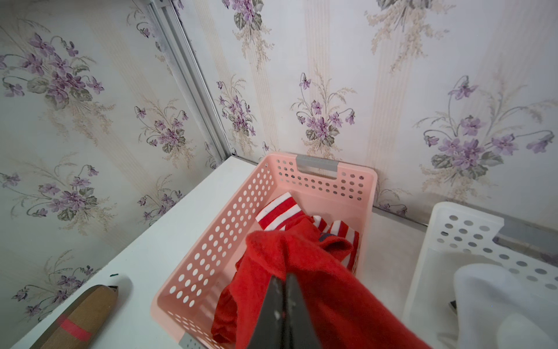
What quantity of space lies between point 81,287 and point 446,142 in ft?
2.106

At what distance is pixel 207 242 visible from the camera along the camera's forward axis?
11.42 inches

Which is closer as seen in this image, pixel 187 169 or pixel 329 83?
pixel 329 83

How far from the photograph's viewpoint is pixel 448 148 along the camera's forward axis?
269 mm

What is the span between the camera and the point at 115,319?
0.307 m

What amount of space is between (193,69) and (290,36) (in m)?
0.265

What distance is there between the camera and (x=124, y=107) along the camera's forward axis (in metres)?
0.404

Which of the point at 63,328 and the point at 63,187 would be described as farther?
the point at 63,187

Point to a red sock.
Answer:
(332, 286)

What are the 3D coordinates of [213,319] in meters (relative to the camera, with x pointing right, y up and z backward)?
(-0.090, -0.183, -0.262)

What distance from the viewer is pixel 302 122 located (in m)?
0.387

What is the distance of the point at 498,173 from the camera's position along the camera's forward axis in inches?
9.88

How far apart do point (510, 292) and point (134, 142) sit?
65.4 cm

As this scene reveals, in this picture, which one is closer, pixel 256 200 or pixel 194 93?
pixel 256 200

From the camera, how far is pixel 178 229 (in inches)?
16.23

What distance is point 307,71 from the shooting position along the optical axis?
1.060 feet

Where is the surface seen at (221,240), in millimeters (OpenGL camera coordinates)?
(-95, -101, -317)

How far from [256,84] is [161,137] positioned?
26.6 cm
